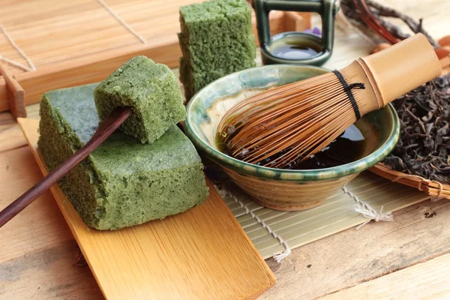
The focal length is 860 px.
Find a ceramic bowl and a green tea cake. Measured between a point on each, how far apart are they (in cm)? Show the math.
Ceramic bowl: pixel (277, 178), depth ≈ 40.8 cm
Green tea cake: pixel (118, 165), depth ≈ 41.5 cm
Gap in the image plane ≈ 7.7 cm
Depth gap = 41.5 - 40.8 = 0.7 cm
Distance = sqrt(gap in the image plane^2 + depth gap^2) = sqrt(7.7^2 + 0.7^2) = 7.7 cm
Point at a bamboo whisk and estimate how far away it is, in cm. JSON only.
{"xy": [323, 104], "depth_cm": 43.8}
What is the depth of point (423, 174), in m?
0.449
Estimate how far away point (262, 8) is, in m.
0.523
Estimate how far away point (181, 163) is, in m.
0.424
